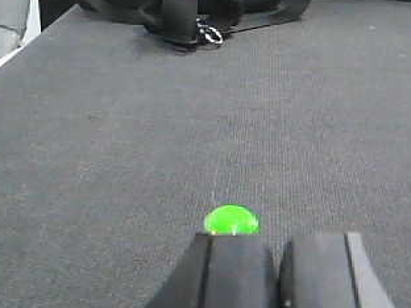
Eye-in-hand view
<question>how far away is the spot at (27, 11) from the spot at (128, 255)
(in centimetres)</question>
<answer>They're about 97.1 cm apart.</answer>
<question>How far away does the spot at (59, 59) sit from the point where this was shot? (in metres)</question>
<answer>Roughly 0.687 m.</answer>
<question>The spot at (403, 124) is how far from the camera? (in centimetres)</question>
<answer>55.1 cm from the camera.</answer>
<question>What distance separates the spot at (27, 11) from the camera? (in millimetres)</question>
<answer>About 1248 mm.</answer>
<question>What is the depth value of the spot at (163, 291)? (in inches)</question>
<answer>It's 3.7 in away.</answer>
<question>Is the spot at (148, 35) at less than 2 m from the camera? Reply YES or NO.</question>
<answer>YES.</answer>
